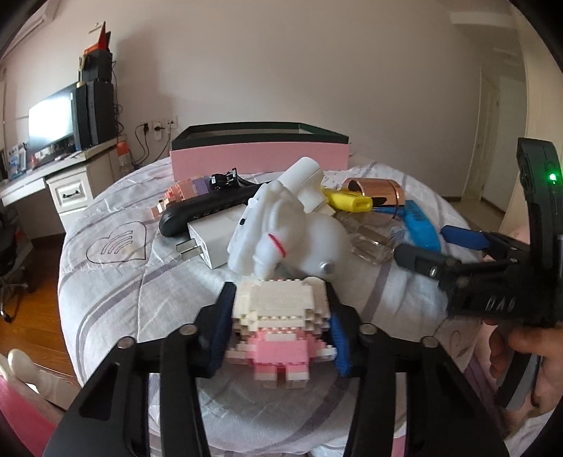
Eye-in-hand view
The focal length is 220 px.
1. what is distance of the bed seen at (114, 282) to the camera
11.2 cm
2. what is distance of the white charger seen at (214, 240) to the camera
13.5 cm
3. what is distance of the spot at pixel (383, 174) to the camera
34.8 cm
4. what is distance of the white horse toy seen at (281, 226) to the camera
10.1 cm
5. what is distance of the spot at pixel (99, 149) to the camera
74.4 cm
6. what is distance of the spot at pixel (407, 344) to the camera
6.6 cm
